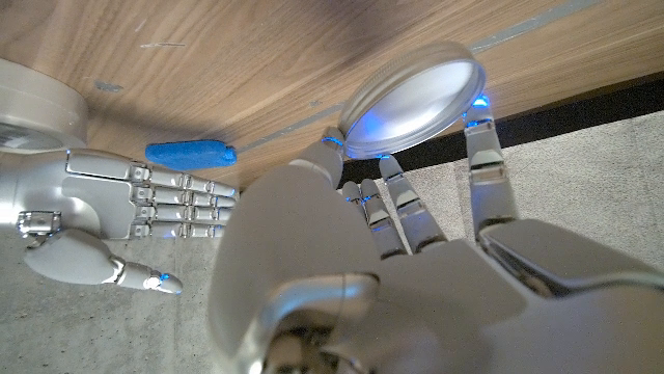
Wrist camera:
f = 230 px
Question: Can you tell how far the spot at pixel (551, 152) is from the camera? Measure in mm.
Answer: It's roughly 359 millimeters from the lens.

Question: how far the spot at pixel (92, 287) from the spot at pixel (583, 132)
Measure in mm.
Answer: roughly 1035 millimeters

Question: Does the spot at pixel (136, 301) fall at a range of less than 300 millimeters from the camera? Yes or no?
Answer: No.

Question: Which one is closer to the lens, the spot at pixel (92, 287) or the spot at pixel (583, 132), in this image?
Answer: The spot at pixel (583, 132).

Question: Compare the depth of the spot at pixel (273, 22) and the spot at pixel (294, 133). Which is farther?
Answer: The spot at pixel (294, 133), I'd say.

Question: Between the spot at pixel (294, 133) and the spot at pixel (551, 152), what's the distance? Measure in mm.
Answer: Straight line: 416 millimeters.

